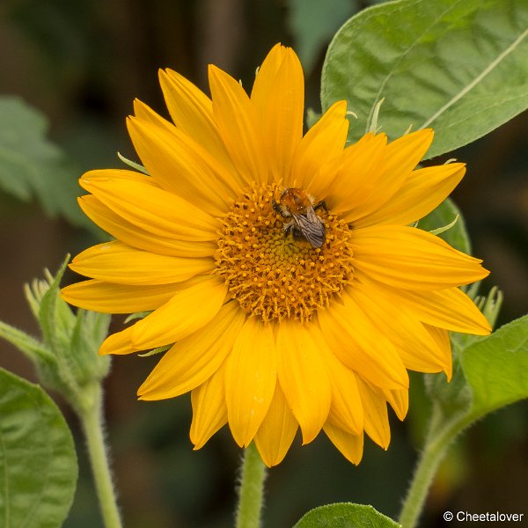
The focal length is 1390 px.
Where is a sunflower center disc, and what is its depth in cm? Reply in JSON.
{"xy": [280, 260], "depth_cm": 30.7}
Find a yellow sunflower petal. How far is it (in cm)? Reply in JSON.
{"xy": [135, 265], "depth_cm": 28.1}
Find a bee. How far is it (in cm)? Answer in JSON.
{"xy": [301, 216], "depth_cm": 29.8}
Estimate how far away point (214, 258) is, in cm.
30.2
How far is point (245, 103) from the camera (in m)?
0.278
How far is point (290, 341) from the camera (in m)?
0.294
